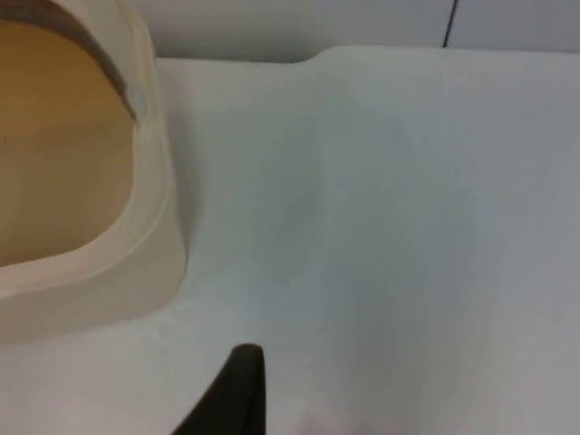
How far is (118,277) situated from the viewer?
1.200 feet

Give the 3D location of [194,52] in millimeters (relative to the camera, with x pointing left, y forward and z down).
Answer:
(106, 623, -204)

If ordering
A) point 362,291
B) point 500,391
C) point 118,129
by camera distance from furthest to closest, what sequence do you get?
1. point 118,129
2. point 362,291
3. point 500,391

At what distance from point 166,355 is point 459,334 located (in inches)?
9.22

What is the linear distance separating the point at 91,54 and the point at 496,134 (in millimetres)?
371

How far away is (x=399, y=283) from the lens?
464 mm

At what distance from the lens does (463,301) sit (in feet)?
1.487

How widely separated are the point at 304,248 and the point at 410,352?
0.408 ft

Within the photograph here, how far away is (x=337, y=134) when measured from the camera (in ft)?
1.773

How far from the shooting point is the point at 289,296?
463mm

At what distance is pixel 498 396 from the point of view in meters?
0.417

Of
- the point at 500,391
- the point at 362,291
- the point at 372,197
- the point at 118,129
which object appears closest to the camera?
the point at 500,391

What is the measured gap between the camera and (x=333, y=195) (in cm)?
50.8

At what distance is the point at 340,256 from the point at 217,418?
401mm

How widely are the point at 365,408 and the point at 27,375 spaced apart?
268mm

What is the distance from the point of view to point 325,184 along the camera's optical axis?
0.514m

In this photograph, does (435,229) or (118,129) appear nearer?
(435,229)

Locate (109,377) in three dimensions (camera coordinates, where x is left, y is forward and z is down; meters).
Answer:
(0.142, 0.440, 0.114)

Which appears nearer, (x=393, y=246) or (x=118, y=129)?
(x=393, y=246)

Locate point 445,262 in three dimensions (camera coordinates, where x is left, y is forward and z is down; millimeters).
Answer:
(-133, 470, 25)

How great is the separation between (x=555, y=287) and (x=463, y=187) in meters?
0.116

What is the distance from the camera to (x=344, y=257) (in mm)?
478

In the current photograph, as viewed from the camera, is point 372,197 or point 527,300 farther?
point 372,197
